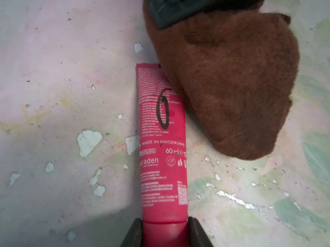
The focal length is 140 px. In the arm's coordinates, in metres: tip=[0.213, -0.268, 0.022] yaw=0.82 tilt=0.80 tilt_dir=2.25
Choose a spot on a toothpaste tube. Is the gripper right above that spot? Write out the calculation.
Toothpaste tube: at (162, 156)
Spot straight below the gripper: (165, 219)
Offset right in the image ~ -0.004 m
Offset up in the image ~ 0.036 m
Image right, in the arm's axes = (cos(yaw), sin(yaw)) = (cos(0.82), sin(0.82)) = (0.682, 0.731)
Image up, in the arm's axes = (-sin(yaw), cos(yaw)) = (-0.731, 0.682)
Move = offset right * image right + offset up * image up = -0.004 * (0.682, 0.731) + 0.036 * (-0.731, 0.682) = (-0.029, 0.022) m
Goal = tip + move = (0.213, -0.268) + (-0.029, 0.022) = (0.184, -0.246) m
Distance to move = sqrt((-0.029)**2 + 0.022**2) = 0.036 m
Lined up (within 0.02 m)? 0.036 >= 0.02, so no
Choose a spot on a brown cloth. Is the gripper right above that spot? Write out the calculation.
Brown cloth: at (231, 89)
Spot straight below the gripper: (165, 219)
Offset right in the image ~ 0.042 m
Offset up in the image ~ 0.077 m
Image right, in the arm's axes = (cos(yaw), sin(yaw)) = (cos(0.82), sin(0.82)) = (0.682, 0.731)
Image up, in the arm's axes = (-sin(yaw), cos(yaw)) = (-0.731, 0.682)
Move = offset right * image right + offset up * image up = 0.042 * (0.682, 0.731) + 0.077 * (-0.731, 0.682) = (-0.028, 0.083) m
Goal = tip + move = (0.213, -0.268) + (-0.028, 0.083) = (0.185, -0.185) m
Distance to move = sqrt((-0.028)**2 + 0.083**2) = 0.088 m
Lined up (within 0.02 m)? 0.088 >= 0.02, so no
